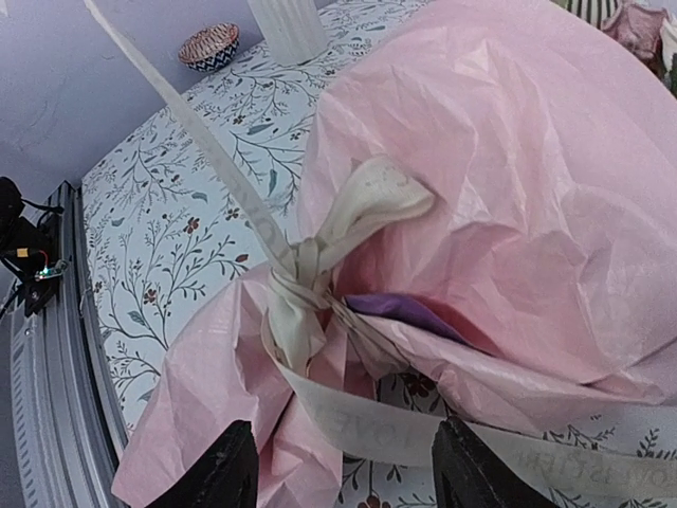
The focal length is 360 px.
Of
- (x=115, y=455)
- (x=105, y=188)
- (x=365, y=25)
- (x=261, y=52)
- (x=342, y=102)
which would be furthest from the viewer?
(x=261, y=52)

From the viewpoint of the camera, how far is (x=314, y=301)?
12.7cm

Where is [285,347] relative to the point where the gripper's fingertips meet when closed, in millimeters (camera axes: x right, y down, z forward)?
(-21, -18, 30)

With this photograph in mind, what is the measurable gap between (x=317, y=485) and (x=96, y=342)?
0.272 meters

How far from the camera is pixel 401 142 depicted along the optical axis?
145mm

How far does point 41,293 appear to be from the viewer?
13.14 inches

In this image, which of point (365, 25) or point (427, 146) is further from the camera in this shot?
point (365, 25)

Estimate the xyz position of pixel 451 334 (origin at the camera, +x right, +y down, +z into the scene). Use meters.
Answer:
(0.039, 0.029, 0.121)

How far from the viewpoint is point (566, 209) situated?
90mm

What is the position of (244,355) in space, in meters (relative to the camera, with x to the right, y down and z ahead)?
(-0.039, 0.042, 0.139)

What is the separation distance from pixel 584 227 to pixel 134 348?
0.303m

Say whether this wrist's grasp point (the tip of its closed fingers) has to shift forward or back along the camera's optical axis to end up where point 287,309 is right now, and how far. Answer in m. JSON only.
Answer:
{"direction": "forward", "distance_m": 0.027}

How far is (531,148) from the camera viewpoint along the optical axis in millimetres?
98

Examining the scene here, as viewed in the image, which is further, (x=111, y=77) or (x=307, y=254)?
(x=111, y=77)

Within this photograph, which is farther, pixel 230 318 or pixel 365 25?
pixel 365 25

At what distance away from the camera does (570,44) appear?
3.99 inches

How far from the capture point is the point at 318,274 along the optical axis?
0.415 feet

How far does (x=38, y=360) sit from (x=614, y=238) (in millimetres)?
470

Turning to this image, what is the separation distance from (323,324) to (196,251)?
20.0cm

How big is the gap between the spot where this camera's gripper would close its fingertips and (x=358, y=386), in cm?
5.1

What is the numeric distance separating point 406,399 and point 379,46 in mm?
177

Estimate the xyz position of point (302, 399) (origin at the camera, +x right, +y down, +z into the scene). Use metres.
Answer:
(-0.014, 0.053, 0.121)

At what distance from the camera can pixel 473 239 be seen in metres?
0.117

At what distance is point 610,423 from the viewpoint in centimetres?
13.3

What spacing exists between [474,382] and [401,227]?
2.56 inches

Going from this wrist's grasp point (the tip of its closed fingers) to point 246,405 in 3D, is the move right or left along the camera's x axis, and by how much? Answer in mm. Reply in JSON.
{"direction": "left", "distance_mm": 38}

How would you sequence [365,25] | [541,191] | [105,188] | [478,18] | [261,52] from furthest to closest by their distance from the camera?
1. [261,52]
2. [365,25]
3. [105,188]
4. [478,18]
5. [541,191]
